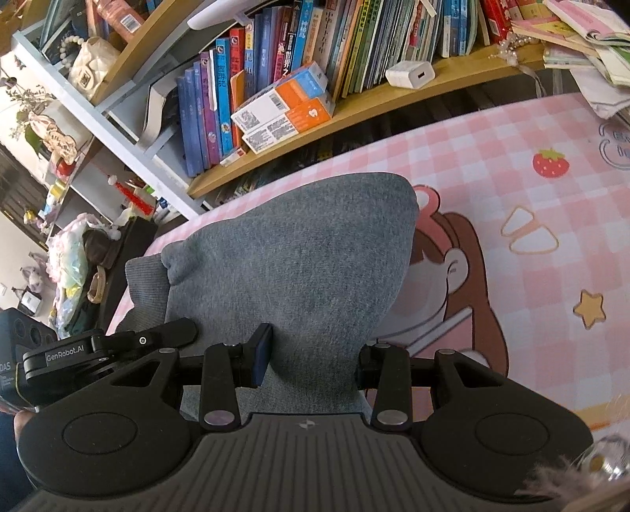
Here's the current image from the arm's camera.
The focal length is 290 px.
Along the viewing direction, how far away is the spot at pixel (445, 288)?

19.2 cm

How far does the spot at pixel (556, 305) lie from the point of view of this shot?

13.3 cm

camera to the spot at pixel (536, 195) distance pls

17.9 cm

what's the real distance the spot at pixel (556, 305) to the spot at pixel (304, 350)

15.9 cm

